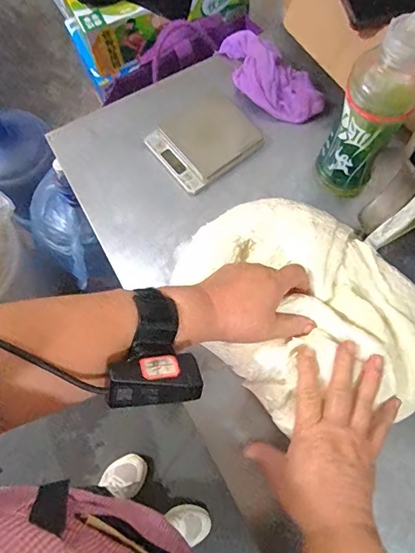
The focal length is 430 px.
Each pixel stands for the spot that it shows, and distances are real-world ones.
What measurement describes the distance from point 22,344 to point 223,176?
0.356m

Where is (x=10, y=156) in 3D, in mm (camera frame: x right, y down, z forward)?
(-516, -316, 1115)

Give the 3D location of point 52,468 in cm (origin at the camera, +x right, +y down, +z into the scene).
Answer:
(-42.2, 52.1, 115.3)

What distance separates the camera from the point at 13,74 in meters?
1.790

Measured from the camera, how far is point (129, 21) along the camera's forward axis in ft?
2.670

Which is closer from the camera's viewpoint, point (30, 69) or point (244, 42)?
point (244, 42)

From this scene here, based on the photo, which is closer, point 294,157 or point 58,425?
point 294,157

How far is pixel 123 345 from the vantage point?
329 millimetres

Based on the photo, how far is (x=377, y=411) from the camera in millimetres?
395

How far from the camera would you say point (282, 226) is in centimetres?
46.7

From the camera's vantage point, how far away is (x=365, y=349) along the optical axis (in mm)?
400

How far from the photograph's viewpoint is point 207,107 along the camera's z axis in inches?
22.66

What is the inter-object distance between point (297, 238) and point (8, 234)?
0.809 meters

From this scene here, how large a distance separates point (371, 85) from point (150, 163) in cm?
29.2

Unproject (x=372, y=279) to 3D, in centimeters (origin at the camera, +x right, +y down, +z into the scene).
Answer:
(17.2, 0.3, 44.4)

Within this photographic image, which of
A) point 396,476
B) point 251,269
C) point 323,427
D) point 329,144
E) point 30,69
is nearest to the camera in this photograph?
point 323,427

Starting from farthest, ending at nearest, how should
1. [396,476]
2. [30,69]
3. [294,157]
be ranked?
1. [30,69]
2. [294,157]
3. [396,476]

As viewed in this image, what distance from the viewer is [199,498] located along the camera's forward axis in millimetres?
1228

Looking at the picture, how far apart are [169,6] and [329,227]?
633 millimetres

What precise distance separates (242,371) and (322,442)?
10.6 cm

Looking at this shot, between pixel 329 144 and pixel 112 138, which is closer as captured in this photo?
pixel 329 144

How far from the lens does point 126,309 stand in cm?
33.7

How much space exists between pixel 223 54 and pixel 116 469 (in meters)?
1.037
